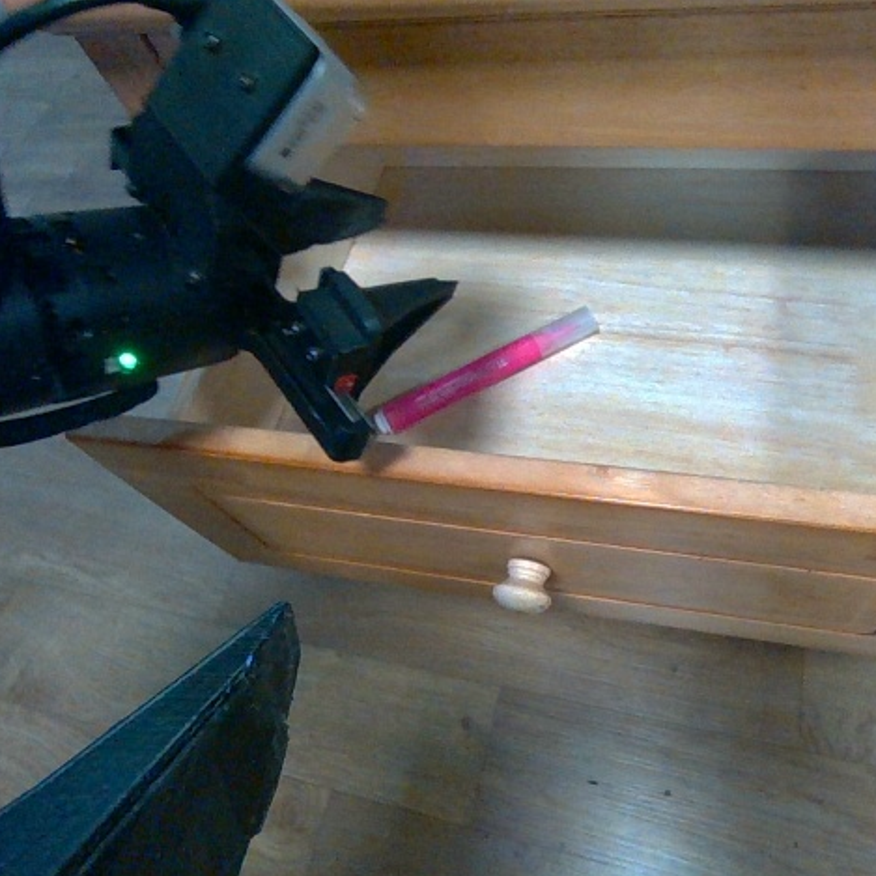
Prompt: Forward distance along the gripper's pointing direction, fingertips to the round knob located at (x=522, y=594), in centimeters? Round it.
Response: about 16 cm

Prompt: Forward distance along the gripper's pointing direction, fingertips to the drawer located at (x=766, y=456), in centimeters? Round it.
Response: about 24 cm

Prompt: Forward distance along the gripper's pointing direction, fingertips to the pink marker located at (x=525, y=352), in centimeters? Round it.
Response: about 30 cm

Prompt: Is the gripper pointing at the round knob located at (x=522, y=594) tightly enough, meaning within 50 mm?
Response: no

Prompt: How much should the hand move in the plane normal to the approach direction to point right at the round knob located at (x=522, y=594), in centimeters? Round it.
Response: left by 1 cm, down by 13 cm

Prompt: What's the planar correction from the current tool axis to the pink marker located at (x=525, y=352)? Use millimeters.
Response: left by 11 mm, down by 84 mm

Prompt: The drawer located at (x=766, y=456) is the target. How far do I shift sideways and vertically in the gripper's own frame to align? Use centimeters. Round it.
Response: right by 11 cm, down by 11 cm

